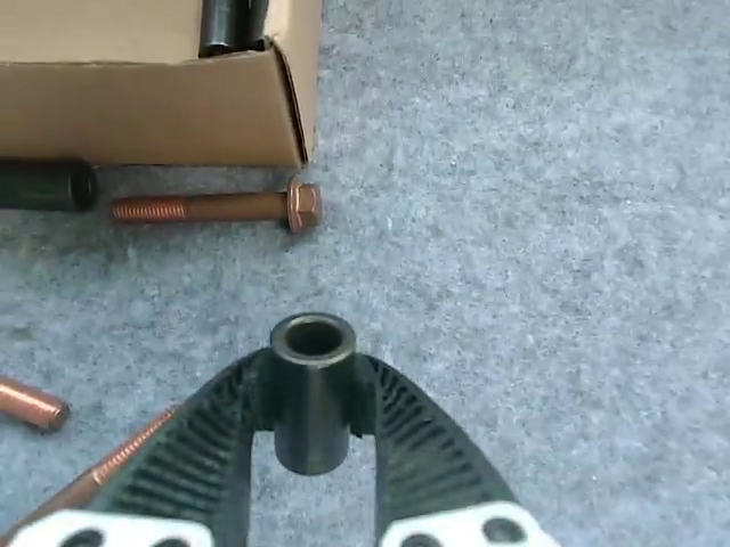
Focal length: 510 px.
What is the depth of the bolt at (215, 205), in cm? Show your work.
True size ≈ 7.3 cm
Edges: (113, 205), (321, 205)
Apparent size = 321 - 113 = 208 px
Depth = focal length × true size / apparent size = 510 × 7.3 / 208 = 17.9 cm
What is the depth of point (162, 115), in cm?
15.8
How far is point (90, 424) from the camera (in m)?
0.175
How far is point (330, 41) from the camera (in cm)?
21.8
